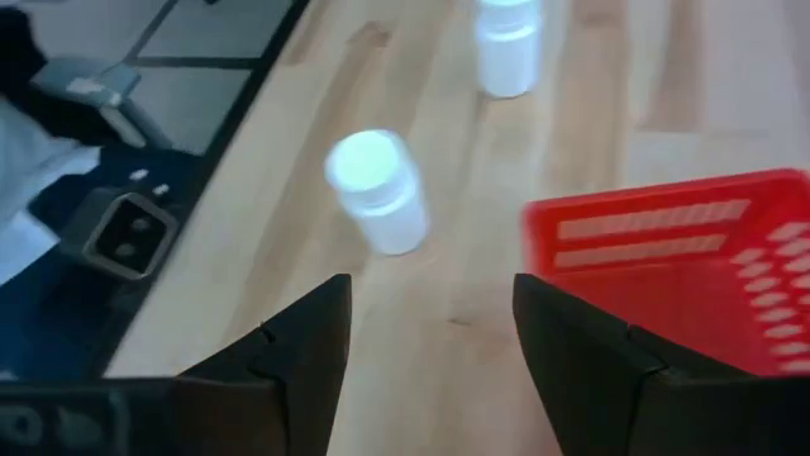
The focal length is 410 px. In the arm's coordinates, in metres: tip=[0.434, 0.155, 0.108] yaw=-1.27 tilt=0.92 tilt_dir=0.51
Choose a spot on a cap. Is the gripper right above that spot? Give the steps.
Cap: pixel (367, 166)
Spot straight below the gripper: (483, 376)
Offset right in the picture ≈ -0.038 m
Offset up in the picture ≈ 0.083 m
Picture right, in the arm's axes = (cos(yaw), sin(yaw)) = (cos(-1.27), sin(-1.27)) = (0.296, -0.955)
Picture up, in the arm's axes = (-sin(yaw), cos(yaw)) = (0.955, 0.296)
Move = offset right · picture right + offset up · picture up = -0.038 · (0.296, -0.955) + 0.083 · (0.955, 0.296) = (0.068, 0.061) m
Target = tip + move = (0.434, 0.155) + (0.068, 0.061) = (0.502, 0.216) m
Length of the move = √(0.068² + 0.061²) = 0.091 m
Lined up (within 0.02 m)? 0.091 ≥ 0.02, so no
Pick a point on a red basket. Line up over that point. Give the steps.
Red basket: pixel (681, 255)
Spot straight below the gripper: (483, 376)
Offset right in the picture ≈ 0.104 m
Offset up in the picture ≈ 0.052 m
Picture right, in the arm's axes = (cos(yaw), sin(yaw)) = (cos(-1.27), sin(-1.27)) = (0.296, -0.955)
Picture up, in the arm's axes = (-sin(yaw), cos(yaw)) = (0.955, 0.296)
Move = offset right · picture right + offset up · picture up = 0.104 · (0.296, -0.955) + 0.052 · (0.955, 0.296) = (0.080, -0.084) m
Target = tip + move = (0.434, 0.155) + (0.080, -0.084) = (0.514, 0.071) m
Length of the move = √(0.080² + (-0.084)²) = 0.116 m
Lined up before the move (within 0.02 m)? 0.116 ≥ 0.02, so no
